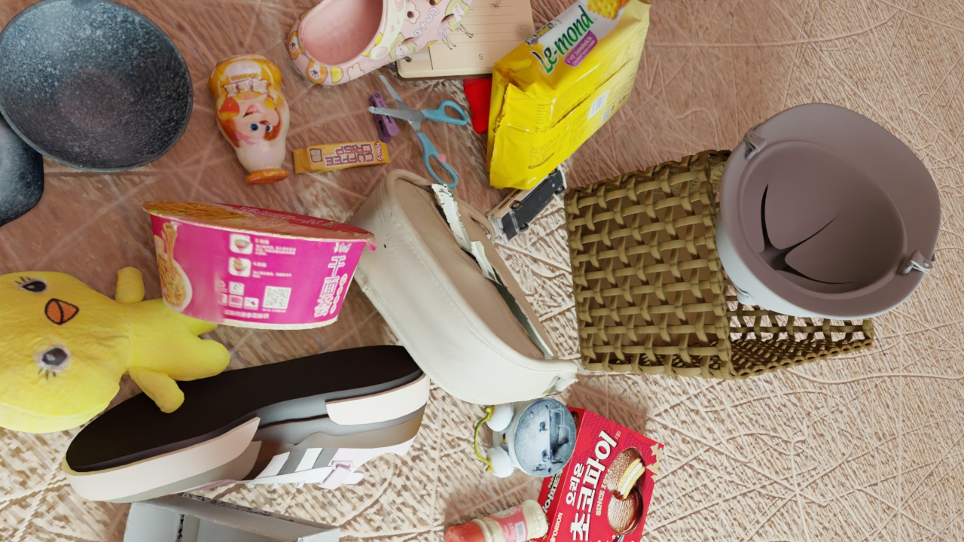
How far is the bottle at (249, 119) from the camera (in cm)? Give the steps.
Opposite edges: (241, 54), (267, 183)
Physical span across the line of sight ≈ 11.6 cm
Span in the image = √((267 - 241)² + (183 - 54)²) = 132 px
Focal length ≈ 690 px
Distance = focal length × physical span / span in the image = 690 × 11.6 / 132 = 60.6 cm
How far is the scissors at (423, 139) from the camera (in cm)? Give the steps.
Opposite edges: (380, 75), (455, 186)
Physical span across the line of sight ≈ 14.0 cm
Span in the image = √((455 - 380)² + (186 - 75)²) = 134 px
Distance = focal length × physical span / span in the image = 690 × 14.0 / 134 = 72.1 cm
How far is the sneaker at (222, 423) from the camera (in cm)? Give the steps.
Opposite edges: (62, 469), (428, 400)
Physical span across the line of sight ≈ 31.7 cm
Span in the image = √((428 - 62)² + (469 - 400)²) = 372 px
Distance = focal length × physical span / span in the image = 690 × 31.7 / 372 = 58.8 cm
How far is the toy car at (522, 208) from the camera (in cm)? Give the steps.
Opposite edges: (495, 231), (564, 172)
Physical span across the line of sight ≈ 10.2 cm
Span in the image = √((564 - 495)² + (231 - 172)²) = 91 px
Distance = focal length × physical span / span in the image = 690 × 10.2 / 91 = 77.3 cm
